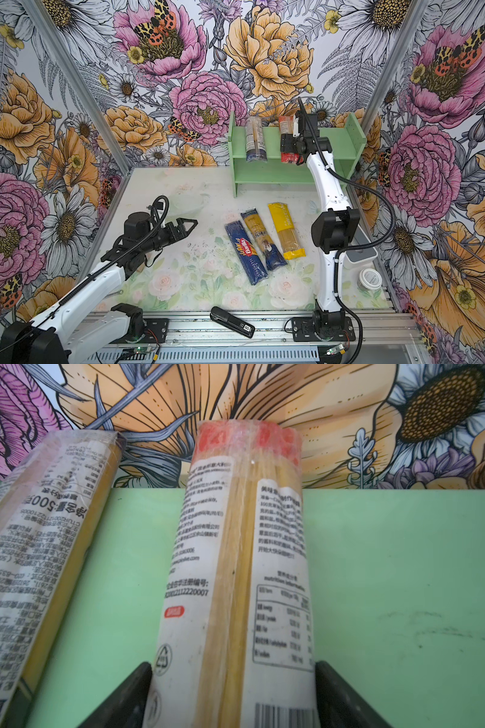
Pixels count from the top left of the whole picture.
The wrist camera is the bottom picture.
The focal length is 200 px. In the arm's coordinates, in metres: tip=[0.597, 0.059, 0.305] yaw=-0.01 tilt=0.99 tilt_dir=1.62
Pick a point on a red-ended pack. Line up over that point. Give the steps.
Red-ended pack: pixel (241, 540)
Where the gripper would land: (231, 673)
Offset right in the picture ≈ 0.007 m
Offset up in the picture ≈ 0.054 m
Picture right, in the arm's axes = (cos(yaw), sin(yaw)) = (cos(-0.01), sin(-0.01)) = (1.000, -0.010)
Picture up, in the arm's axes = (-sin(yaw), cos(yaw)) = (0.010, 1.000)
Move = offset right × picture right + offset up × picture up = 0.007 × (1.000, -0.010) + 0.054 × (0.010, 1.000) = (0.008, 0.054) m
Goal = tip + move = (0.597, 0.059) + (0.008, 0.054) = (0.605, 0.113) m
Distance to move = √(0.008² + 0.054²) = 0.055 m
Already lined up (within 0.02 m)? 0.055 ≥ 0.02, so no
